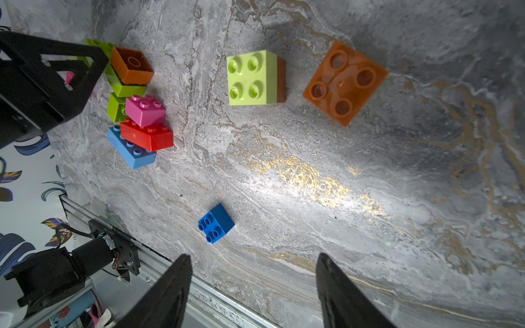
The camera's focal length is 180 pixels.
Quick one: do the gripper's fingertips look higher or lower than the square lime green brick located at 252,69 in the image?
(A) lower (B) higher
(A)

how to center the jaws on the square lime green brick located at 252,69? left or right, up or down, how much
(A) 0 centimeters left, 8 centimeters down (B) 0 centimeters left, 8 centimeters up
(B)

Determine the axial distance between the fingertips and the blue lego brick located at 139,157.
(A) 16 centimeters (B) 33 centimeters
(A)

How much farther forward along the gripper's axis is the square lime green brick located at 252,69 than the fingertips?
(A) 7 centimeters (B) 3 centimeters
(A)

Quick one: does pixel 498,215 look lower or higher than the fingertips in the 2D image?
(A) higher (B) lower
(A)

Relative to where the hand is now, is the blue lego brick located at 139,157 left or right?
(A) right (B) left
(B)

